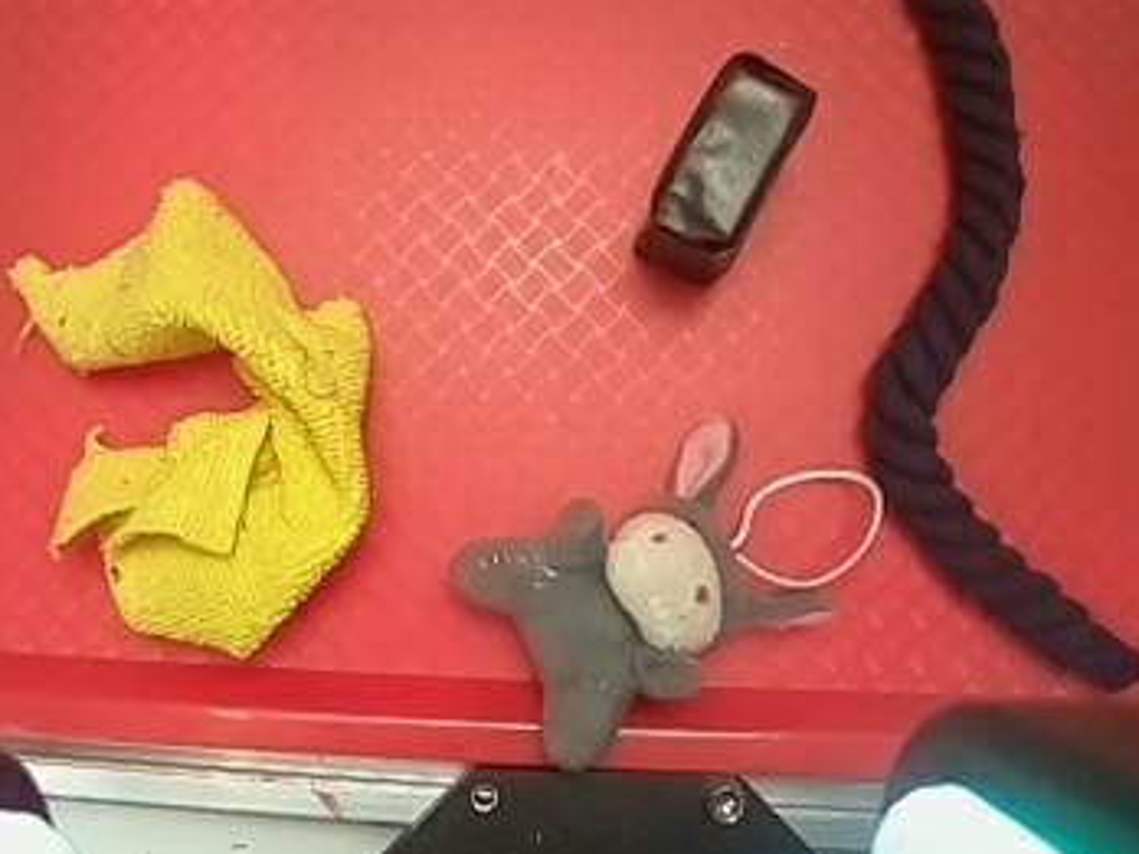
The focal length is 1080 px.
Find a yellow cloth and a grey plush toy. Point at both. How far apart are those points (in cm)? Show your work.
Yellow cloth: pixel (224, 521), depth: about 27.2 cm
Grey plush toy: pixel (616, 616), depth: about 26.4 cm
Offset across the image: about 10.0 cm
Depth offset = 27.2 - 26.4 = 0.8 cm
Distance = sqrt(offset across the image^2 + depth offset^2) = sqrt(10.0^2 + 0.8^2) = 10.0 cm
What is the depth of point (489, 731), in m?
0.265
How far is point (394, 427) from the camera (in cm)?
29.1
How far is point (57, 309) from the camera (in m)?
0.288
